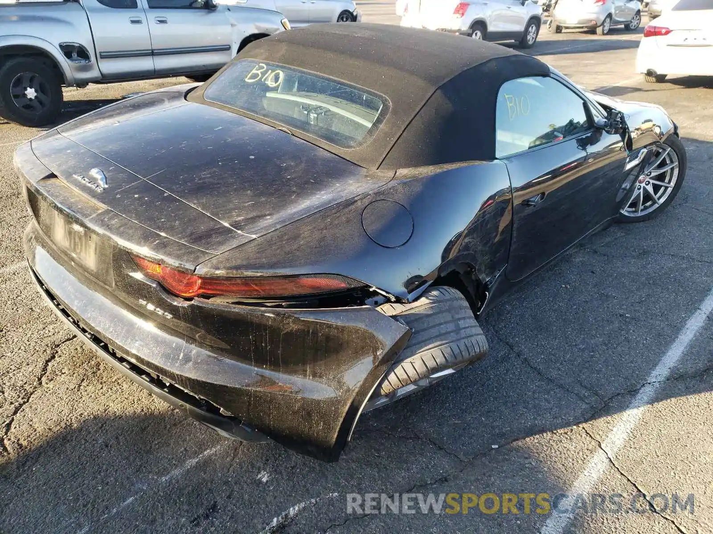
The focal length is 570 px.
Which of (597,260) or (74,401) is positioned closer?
(74,401)

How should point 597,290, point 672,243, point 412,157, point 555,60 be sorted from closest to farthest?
point 412,157
point 597,290
point 672,243
point 555,60

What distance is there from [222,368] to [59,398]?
3.70 ft

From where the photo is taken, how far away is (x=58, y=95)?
662 centimetres

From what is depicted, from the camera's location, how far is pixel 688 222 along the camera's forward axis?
4.81 m

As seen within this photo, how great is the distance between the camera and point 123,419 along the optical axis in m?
2.53

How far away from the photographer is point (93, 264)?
221 cm

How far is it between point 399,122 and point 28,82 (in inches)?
218

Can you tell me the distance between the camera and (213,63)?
26.4 feet

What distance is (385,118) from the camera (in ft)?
8.84

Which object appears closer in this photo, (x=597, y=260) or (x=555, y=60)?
(x=597, y=260)

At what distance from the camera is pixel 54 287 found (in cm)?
245

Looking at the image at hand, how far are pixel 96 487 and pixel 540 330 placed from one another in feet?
8.09

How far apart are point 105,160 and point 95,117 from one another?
2.54 ft

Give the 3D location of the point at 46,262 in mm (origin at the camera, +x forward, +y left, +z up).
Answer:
(2549, 1397, 19)

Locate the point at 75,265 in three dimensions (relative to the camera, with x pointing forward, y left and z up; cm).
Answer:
(236, 117, 0)

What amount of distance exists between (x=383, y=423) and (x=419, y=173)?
1.15m

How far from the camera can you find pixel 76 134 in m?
2.74

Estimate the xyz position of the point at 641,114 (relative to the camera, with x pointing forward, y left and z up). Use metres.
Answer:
(4.39, -2.21, 1.18)

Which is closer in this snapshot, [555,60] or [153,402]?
[153,402]

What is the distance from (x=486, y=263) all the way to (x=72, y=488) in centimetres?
204

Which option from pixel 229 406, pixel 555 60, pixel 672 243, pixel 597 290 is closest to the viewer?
pixel 229 406

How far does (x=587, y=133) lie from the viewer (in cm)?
359
